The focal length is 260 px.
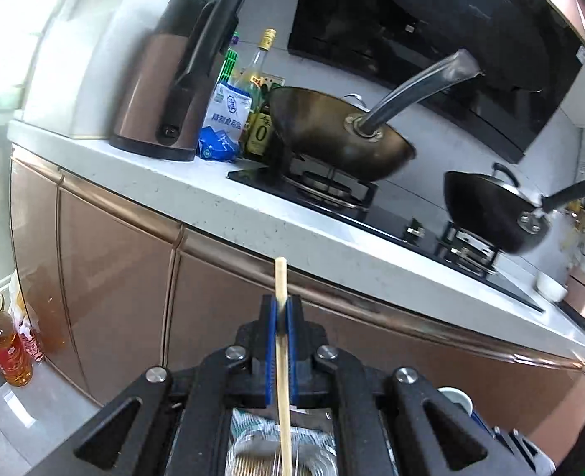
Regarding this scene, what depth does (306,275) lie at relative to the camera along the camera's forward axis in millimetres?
270

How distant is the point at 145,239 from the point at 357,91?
747mm

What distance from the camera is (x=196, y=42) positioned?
235 millimetres

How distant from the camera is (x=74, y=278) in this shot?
330 millimetres

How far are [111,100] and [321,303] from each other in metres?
0.43

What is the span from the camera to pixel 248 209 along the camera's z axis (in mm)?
253

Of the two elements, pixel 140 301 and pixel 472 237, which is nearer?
pixel 140 301

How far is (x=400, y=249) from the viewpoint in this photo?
1.050ft

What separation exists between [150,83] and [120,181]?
14.8cm

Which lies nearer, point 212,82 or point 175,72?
point 175,72

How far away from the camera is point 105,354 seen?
382 millimetres

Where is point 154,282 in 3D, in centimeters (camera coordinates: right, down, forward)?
(-18.2, 6.0, 30.2)

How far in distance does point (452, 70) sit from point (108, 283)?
504 millimetres

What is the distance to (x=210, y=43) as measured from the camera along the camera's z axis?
234 millimetres

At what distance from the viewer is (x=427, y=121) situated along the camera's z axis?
27.84 inches

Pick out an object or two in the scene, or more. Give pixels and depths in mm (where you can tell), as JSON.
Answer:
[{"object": "clear ribbed container", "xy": [259, 467]}, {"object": "single wooden chopstick", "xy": [282, 354]}, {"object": "pale speckled countertop", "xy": [243, 208], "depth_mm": 253}, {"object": "brass-coloured wok", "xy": [339, 137], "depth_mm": 399}, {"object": "black wok", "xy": [490, 212], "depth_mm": 413}, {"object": "oil bottle", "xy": [3, 341]}]

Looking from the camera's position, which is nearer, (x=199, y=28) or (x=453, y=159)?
(x=199, y=28)

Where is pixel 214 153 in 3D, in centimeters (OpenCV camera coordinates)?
(-15.1, -16.3, 46.3)
